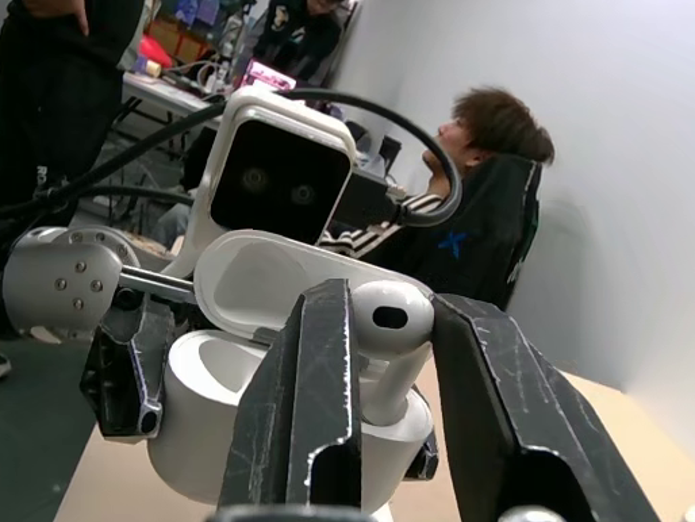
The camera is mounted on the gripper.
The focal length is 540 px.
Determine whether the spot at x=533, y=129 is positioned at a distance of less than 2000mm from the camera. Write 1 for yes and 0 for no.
1
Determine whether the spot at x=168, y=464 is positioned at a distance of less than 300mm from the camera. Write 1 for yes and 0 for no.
1
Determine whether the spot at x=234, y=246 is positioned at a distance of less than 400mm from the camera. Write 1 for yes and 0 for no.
1
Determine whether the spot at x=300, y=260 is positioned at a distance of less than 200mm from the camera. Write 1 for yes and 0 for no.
1
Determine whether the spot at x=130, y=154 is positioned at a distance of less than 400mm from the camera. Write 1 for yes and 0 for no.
1
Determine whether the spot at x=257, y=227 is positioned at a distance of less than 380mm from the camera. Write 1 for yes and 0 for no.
1
